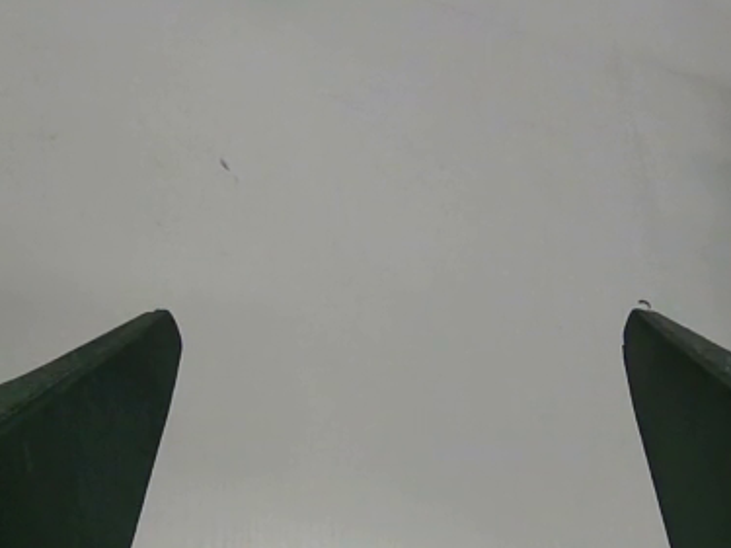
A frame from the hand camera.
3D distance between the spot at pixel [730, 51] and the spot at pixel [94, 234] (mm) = 580
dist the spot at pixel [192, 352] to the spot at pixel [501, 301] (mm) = 180
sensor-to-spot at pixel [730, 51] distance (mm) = 666
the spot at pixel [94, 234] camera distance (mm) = 360
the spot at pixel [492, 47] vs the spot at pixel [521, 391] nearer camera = spot at pixel [521, 391]
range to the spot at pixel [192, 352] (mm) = 355
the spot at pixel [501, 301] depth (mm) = 439
